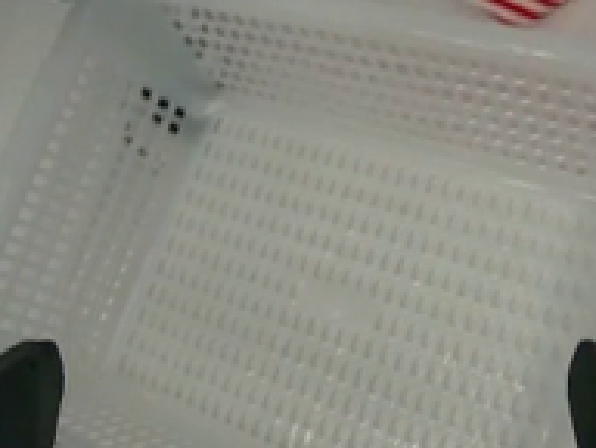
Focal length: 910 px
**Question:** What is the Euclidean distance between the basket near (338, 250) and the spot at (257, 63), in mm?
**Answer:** 113

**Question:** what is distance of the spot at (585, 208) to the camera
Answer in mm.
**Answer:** 446

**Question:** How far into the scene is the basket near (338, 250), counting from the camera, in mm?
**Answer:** 508

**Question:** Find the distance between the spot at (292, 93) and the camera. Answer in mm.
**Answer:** 516

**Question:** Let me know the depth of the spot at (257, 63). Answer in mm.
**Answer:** 505

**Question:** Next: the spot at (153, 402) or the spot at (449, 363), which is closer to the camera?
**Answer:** spot at (449, 363)

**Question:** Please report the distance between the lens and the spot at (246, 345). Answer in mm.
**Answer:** 521

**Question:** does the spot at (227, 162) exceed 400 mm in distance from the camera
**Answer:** yep

